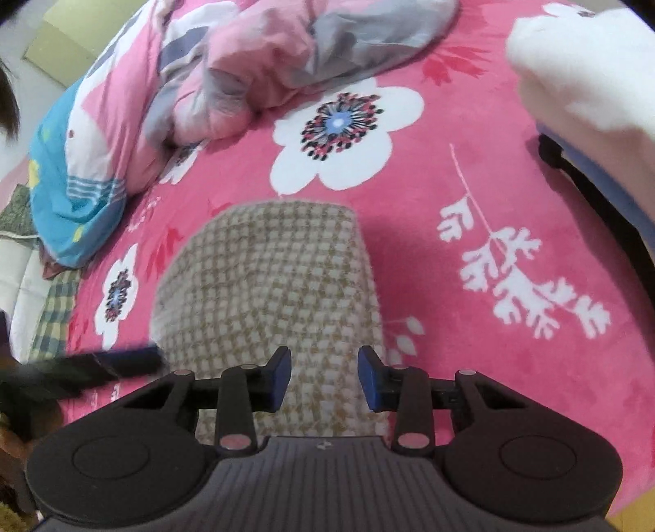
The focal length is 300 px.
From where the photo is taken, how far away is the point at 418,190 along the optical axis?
26.6 centimetres

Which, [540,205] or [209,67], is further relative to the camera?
[209,67]

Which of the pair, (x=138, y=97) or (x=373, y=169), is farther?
(x=138, y=97)

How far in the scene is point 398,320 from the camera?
23.0cm

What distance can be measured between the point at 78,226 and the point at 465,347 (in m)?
0.899

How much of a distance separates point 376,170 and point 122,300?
0.541m

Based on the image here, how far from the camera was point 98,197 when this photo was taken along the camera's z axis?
58.8cm

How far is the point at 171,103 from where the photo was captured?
53.2 centimetres

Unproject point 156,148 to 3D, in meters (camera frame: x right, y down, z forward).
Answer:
(-0.414, -0.326, 0.614)

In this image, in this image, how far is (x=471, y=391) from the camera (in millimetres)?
75

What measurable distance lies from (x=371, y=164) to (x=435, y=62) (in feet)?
0.661

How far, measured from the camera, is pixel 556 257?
0.178 m

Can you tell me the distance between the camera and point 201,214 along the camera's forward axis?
1.514 feet

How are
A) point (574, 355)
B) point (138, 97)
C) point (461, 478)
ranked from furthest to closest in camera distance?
point (138, 97) → point (574, 355) → point (461, 478)

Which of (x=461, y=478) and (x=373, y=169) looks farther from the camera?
(x=373, y=169)

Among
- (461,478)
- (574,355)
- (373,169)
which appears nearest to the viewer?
(461,478)

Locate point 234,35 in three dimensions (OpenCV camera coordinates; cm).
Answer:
(-12.4, -33.6, 30.1)

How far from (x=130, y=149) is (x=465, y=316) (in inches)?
29.41

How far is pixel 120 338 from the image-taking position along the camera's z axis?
47.4cm

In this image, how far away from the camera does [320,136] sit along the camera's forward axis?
37.0 centimetres

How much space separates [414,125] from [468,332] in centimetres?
23.1

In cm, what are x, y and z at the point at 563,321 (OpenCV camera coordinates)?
(16.5, 2.8, 16.2)

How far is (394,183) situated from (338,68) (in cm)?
23.3
